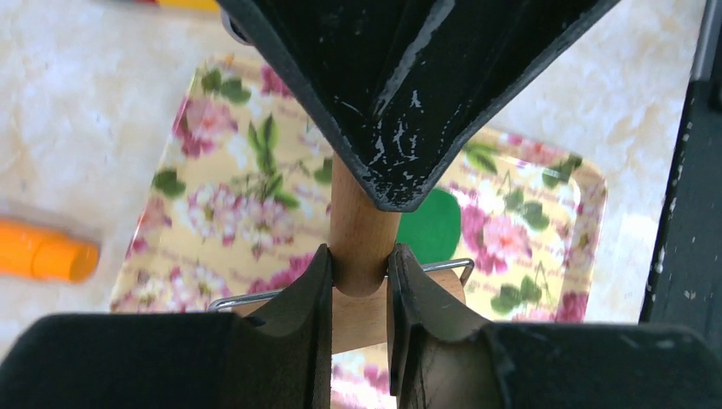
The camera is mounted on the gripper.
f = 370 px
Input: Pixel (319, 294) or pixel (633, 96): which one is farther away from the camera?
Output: pixel (633, 96)
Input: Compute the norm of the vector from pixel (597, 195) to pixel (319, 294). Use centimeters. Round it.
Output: 24
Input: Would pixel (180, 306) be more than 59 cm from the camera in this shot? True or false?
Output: false
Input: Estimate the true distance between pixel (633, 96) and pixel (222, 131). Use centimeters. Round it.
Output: 31
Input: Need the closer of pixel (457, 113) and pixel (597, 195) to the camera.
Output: pixel (457, 113)
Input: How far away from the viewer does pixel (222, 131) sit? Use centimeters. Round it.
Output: 26
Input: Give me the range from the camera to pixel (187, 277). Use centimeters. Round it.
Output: 24
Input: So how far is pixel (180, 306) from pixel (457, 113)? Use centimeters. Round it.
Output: 23
